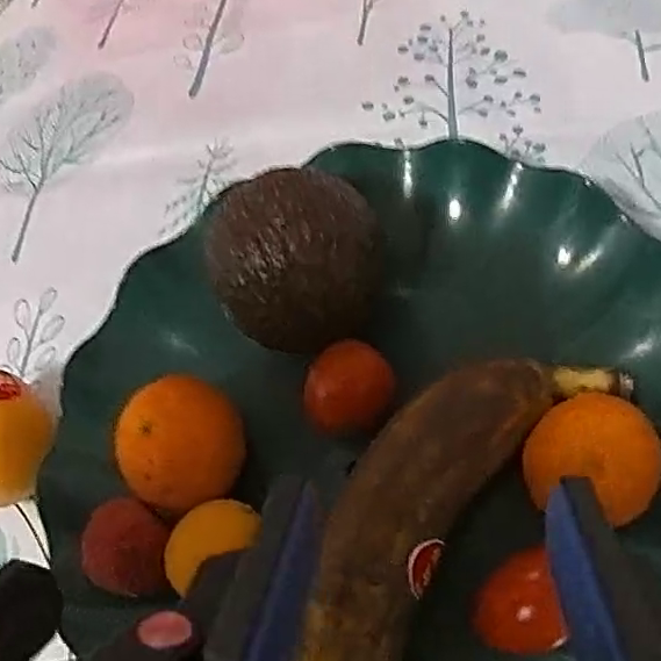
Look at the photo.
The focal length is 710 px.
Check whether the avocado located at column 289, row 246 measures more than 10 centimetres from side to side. no
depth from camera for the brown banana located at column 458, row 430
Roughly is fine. Depth: 20 centimetres.
